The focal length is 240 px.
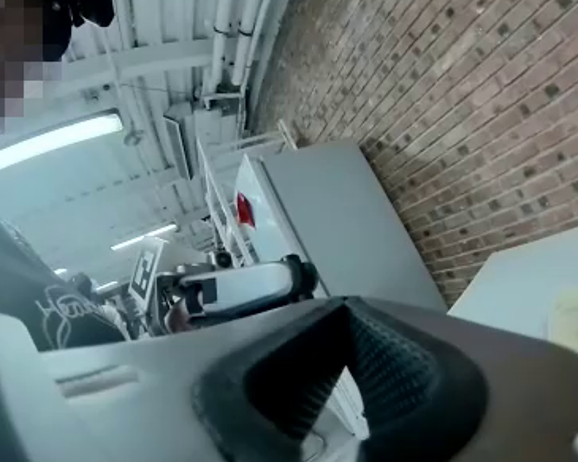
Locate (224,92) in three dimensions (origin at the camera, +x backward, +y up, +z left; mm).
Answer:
(-1820, 1125, 593)

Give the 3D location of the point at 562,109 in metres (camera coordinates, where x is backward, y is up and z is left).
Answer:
(-0.324, 0.290, -0.725)

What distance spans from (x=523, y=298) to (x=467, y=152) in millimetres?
516

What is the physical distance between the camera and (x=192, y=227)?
4377mm

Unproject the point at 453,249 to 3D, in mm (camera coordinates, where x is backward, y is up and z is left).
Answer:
(-884, -106, -690)

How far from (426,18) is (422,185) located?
673mm

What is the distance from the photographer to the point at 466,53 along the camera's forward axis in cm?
48.4

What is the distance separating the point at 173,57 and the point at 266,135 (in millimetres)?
921

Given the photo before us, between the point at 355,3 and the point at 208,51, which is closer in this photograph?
the point at 355,3

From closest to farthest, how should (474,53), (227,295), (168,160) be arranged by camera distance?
(227,295), (474,53), (168,160)

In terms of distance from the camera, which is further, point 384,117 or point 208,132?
point 208,132

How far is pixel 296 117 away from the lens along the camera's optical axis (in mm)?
1552

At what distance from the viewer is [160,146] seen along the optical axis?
2.665 meters

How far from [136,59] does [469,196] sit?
2.194 m

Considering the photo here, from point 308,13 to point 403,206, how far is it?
1.203 m

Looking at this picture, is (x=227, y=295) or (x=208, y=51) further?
(x=208, y=51)

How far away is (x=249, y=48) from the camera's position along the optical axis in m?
1.346

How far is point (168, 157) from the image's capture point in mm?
2938

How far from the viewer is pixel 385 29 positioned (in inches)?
26.95

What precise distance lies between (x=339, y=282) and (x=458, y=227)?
528 millimetres

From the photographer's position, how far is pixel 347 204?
3.099ft

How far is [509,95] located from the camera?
1.446ft

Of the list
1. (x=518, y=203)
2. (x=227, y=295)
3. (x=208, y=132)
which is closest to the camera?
(x=227, y=295)
